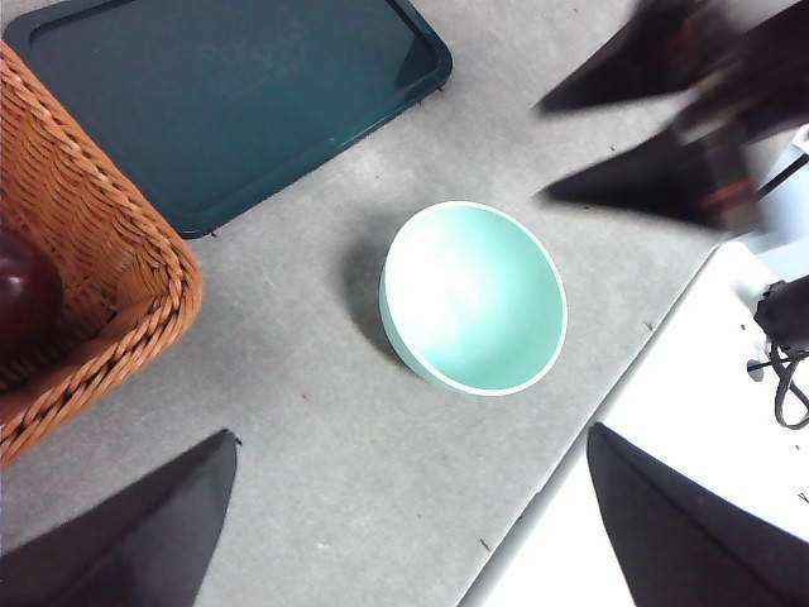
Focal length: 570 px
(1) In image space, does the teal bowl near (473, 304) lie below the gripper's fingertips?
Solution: no
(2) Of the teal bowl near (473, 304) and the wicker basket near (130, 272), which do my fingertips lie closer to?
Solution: the wicker basket
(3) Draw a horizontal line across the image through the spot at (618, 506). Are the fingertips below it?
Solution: no
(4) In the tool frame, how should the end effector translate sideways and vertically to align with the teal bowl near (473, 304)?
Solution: right by 40 mm and down by 69 mm
